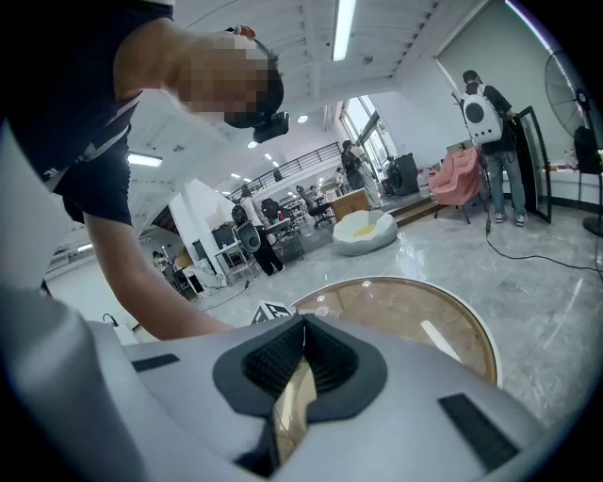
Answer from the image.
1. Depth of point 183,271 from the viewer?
9.1ft
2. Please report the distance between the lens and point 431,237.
4.4ft
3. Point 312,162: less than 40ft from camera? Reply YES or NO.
YES
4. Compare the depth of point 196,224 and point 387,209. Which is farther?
Point 196,224
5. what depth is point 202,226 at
9.7ft
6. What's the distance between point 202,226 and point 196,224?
0.5ft
